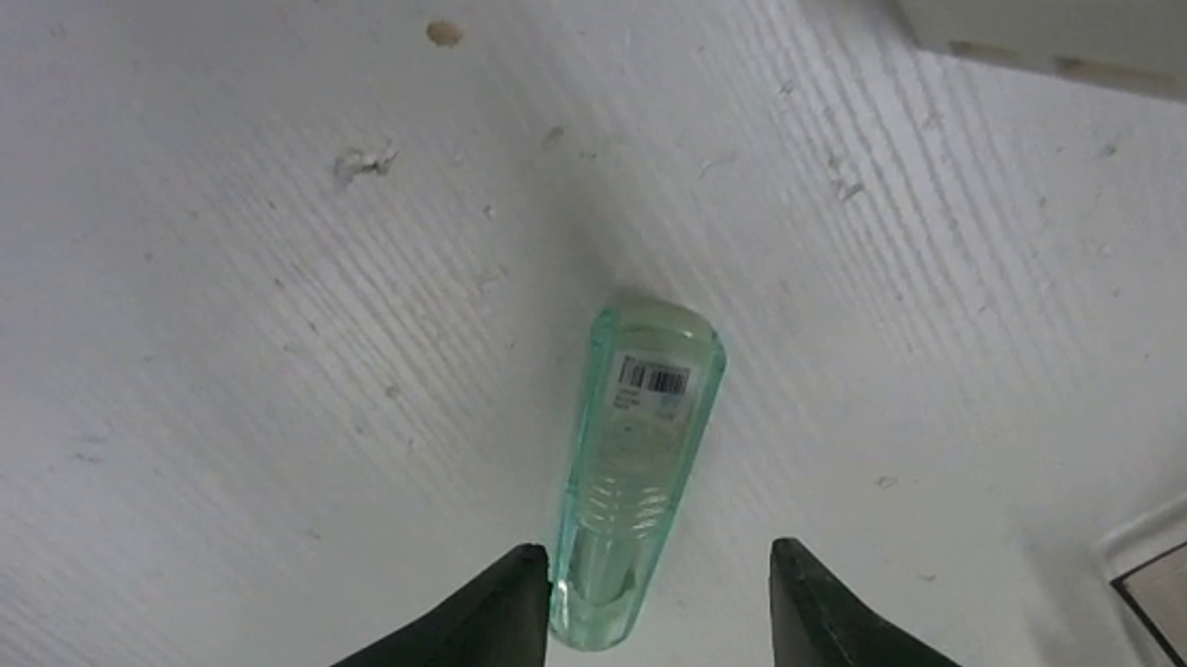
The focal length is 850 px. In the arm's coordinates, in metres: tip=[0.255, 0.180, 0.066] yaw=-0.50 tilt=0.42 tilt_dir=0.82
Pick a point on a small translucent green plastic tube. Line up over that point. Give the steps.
Small translucent green plastic tube: at (657, 362)
Going straight down, the gripper lands at: (648, 479)
Gap right in the picture ~ 0.003 m
Gap up in the picture ~ 0.026 m
Picture right, in the arm's axes = (cos(yaw), sin(yaw)) = (cos(-0.50), sin(-0.50)) = (0.878, -0.479)
Picture up, in the arm's axes = (-sin(yaw), cos(yaw)) = (0.479, 0.878)
Move = gap right * picture right + gap up * picture up = 0.003 * (0.878, -0.479) + 0.026 * (0.479, 0.878) = (0.015, 0.021) m
Target = tip + move = (0.255, 0.180) + (0.015, 0.021) = (0.270, 0.201) m
Distance to move = sqrt(0.015**2 + 0.021**2) = 0.026 m
Lined up already (within 0.02 m)? 0.026 >= 0.02, so no
